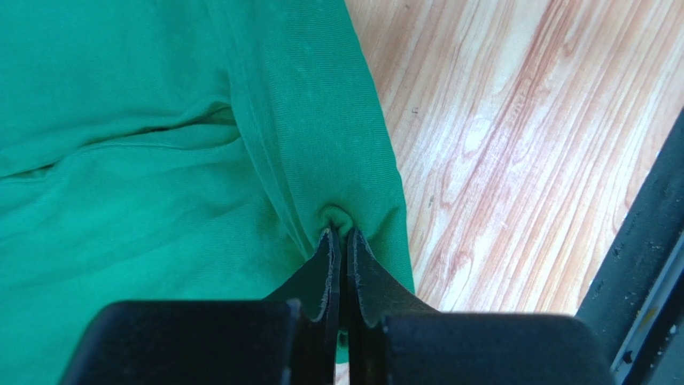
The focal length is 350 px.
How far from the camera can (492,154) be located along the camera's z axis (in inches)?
6.12

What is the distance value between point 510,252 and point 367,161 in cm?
7.8

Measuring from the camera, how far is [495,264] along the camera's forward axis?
15.9 centimetres

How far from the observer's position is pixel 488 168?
156 mm

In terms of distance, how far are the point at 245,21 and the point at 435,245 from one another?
5.20 inches

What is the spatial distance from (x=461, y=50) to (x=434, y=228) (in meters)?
0.081

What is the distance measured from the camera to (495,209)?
157mm

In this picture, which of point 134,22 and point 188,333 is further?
point 134,22

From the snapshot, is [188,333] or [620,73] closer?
[188,333]

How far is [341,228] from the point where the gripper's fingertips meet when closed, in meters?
0.006

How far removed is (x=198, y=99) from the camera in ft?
0.521

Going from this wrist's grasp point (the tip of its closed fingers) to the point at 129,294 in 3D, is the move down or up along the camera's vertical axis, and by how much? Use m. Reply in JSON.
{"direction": "down", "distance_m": 0.030}

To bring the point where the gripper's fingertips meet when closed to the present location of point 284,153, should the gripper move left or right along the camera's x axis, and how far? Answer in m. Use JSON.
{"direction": "left", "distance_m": 0.026}

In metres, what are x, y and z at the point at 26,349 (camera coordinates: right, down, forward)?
(-0.163, 0.078, 0.176)

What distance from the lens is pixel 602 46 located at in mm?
148

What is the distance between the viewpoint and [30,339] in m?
0.175

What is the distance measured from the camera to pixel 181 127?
6.35 inches

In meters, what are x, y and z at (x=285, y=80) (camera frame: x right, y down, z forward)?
(-0.026, -0.050, 0.149)

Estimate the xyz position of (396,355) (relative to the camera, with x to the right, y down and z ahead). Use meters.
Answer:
(0.005, 0.014, 0.031)

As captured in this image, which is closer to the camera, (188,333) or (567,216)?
(188,333)

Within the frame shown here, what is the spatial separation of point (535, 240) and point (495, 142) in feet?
0.158

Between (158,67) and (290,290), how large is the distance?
0.440ft

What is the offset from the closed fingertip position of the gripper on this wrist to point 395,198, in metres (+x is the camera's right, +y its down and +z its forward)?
(0.022, -0.018, 0.003)

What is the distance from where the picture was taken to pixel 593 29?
0.484 ft
